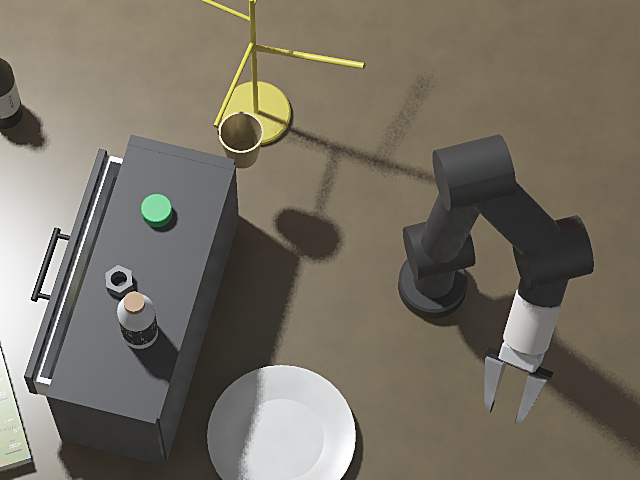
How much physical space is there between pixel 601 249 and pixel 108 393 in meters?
0.853

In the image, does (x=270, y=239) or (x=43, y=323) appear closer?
(x=43, y=323)

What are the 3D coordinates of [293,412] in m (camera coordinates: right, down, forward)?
(-0.041, 0.268, 3.265)

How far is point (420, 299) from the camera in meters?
3.307

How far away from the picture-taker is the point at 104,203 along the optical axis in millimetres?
3270

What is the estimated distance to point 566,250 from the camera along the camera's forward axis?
2.848 meters

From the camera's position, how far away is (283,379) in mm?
3274

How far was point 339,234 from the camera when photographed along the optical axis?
3386 mm

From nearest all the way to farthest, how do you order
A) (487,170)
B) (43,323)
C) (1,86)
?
(487,170) < (43,323) < (1,86)

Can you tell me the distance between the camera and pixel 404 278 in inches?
130.72

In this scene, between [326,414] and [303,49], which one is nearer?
[326,414]

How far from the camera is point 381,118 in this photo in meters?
3.466

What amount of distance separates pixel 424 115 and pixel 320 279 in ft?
1.110

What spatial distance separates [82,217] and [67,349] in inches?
8.66

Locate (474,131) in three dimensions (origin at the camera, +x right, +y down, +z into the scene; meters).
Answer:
(0.254, -0.179, 3.459)

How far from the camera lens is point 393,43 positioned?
3.520 m

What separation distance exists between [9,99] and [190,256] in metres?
0.456

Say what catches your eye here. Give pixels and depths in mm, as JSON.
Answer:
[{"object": "plate", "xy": [281, 427], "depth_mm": 3256}, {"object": "cylinder", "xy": [156, 210], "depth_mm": 3144}]
